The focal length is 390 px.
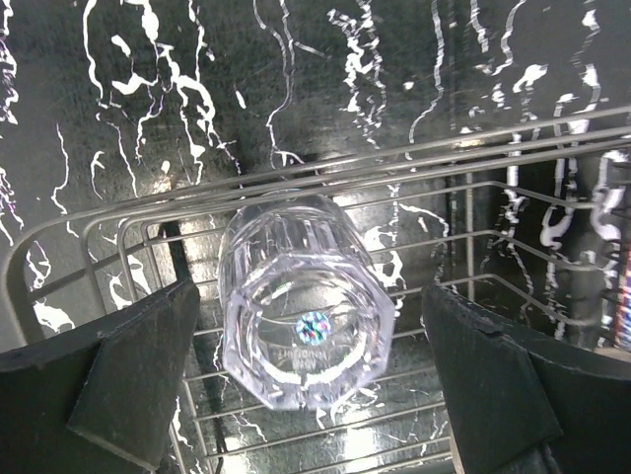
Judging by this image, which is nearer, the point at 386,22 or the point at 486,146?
the point at 386,22

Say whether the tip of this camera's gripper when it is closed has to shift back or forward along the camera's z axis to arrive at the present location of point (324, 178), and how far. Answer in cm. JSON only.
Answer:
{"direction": "forward", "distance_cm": 9.2}

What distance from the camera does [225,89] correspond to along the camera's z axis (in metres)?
0.221

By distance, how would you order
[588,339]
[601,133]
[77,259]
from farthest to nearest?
[588,339] > [601,133] > [77,259]

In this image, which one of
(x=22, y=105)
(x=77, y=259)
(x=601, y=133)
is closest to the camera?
(x=22, y=105)

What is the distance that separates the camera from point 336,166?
240 mm

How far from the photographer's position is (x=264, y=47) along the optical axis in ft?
0.717

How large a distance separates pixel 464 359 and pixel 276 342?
0.218ft

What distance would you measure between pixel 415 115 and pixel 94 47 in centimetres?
18.8

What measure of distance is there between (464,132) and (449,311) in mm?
161

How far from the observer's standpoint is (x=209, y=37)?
21.3 cm

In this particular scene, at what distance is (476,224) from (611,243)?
11.1cm

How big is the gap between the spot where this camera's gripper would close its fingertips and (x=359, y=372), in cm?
3.7

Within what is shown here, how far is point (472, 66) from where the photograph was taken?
236 millimetres

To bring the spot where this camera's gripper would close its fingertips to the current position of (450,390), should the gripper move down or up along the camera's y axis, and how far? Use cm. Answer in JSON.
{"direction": "down", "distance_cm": 2.9}

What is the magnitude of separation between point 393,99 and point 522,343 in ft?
0.604

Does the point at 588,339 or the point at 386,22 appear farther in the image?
the point at 588,339

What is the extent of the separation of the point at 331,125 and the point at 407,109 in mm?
49

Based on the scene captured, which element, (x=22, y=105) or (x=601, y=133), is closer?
(x=22, y=105)

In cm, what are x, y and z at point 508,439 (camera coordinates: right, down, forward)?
(4.4, 4.6, 8.7)

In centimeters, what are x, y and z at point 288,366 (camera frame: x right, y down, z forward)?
(-1.1, 4.8, 14.7)

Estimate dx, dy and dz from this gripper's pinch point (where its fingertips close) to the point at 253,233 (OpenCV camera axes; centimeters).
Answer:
(-2.5, -2.2, 1.4)

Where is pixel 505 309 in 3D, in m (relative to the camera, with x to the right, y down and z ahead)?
(0.139, 0.051, 0.283)

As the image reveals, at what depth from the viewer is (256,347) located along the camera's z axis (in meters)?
0.142

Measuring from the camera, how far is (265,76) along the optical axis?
22.2 centimetres

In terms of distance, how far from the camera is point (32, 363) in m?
0.066

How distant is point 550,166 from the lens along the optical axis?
0.260 m
